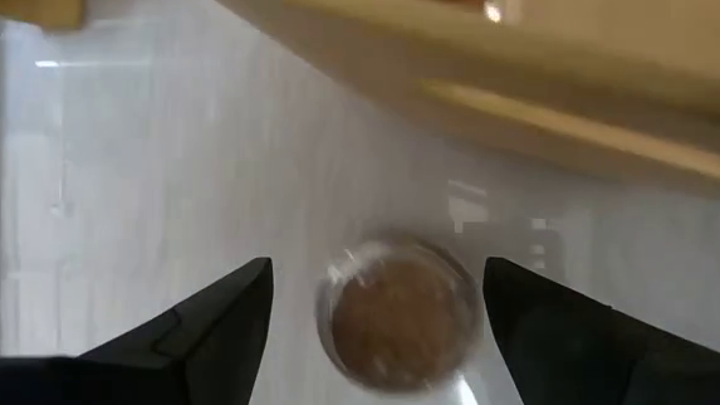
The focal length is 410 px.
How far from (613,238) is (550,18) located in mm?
79

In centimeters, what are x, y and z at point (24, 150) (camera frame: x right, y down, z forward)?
(-14.3, -2.2, 16.7)

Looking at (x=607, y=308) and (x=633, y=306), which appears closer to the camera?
(x=607, y=308)

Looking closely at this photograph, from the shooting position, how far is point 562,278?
0.145m

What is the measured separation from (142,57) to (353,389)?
15.5 cm

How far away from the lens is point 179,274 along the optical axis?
160mm

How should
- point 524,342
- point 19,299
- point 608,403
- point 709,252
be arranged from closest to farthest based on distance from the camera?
point 608,403 < point 524,342 < point 709,252 < point 19,299

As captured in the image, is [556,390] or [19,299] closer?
[556,390]

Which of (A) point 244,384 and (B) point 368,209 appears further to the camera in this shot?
(B) point 368,209

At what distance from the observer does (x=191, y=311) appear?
70mm

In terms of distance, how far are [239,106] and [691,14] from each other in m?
0.159

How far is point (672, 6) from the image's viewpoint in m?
0.138

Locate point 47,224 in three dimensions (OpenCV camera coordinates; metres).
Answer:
(-0.133, 0.009, 0.166)

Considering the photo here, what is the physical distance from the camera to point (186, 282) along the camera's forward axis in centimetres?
15.9

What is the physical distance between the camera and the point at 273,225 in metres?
0.156

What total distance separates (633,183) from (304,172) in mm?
115

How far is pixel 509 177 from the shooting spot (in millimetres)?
146

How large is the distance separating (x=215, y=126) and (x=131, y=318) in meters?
0.086

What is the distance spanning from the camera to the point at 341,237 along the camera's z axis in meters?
0.153

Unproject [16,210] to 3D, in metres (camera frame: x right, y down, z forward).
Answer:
(-0.147, 0.003, 0.167)

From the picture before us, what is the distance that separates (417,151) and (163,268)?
110mm

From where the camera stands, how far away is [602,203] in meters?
0.143

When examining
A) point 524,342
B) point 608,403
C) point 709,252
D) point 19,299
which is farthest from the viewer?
point 19,299
